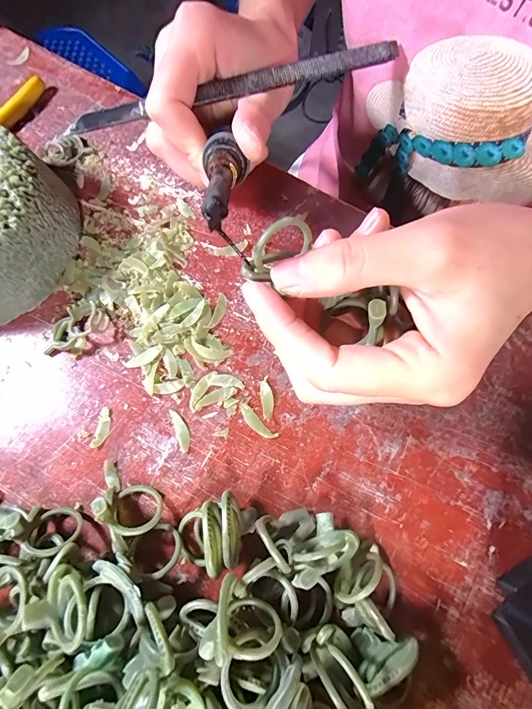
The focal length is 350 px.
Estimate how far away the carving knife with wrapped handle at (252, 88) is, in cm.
17.3
